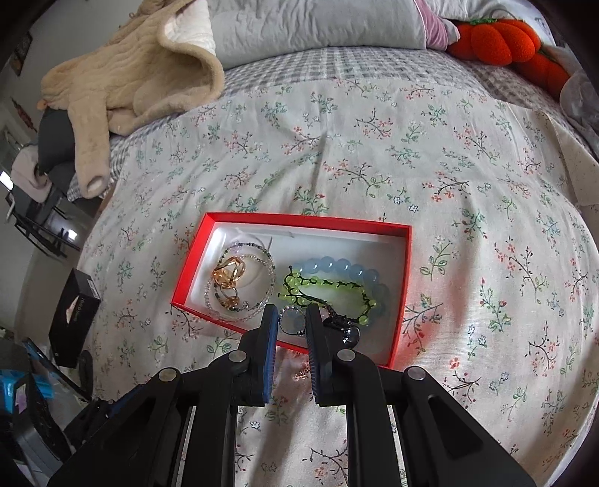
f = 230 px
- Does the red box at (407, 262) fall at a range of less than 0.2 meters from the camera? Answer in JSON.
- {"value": true}
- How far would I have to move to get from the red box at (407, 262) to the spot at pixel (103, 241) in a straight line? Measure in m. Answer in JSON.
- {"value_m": 0.507}
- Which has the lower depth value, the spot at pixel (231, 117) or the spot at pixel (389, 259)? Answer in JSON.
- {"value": "spot at pixel (389, 259)"}
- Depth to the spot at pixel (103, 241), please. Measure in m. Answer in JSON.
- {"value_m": 0.349}
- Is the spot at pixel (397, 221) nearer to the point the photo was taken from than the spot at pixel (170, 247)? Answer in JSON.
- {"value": true}
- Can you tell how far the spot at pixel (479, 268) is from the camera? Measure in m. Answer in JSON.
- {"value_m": 0.155}
